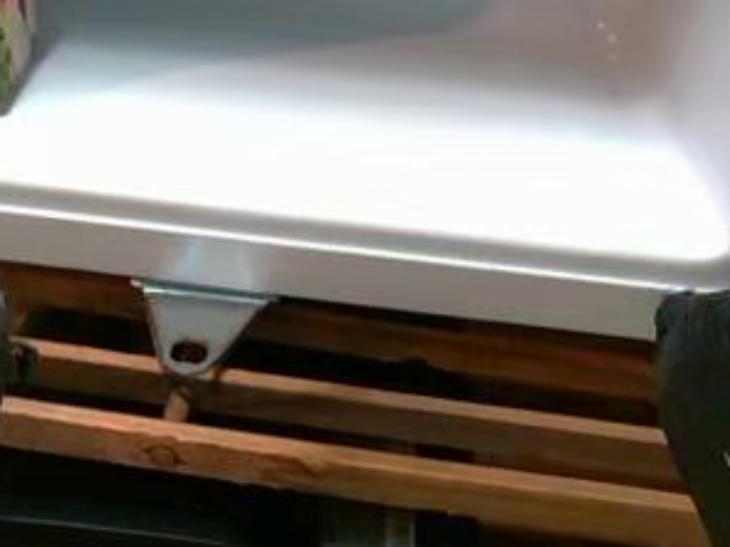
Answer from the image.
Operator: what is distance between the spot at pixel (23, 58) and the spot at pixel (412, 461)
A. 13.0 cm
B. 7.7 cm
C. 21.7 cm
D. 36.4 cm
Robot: C.
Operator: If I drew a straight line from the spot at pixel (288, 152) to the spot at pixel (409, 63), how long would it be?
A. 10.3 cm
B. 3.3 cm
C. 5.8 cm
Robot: A.
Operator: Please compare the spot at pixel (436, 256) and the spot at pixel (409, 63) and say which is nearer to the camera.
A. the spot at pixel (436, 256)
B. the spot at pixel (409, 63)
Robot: A.
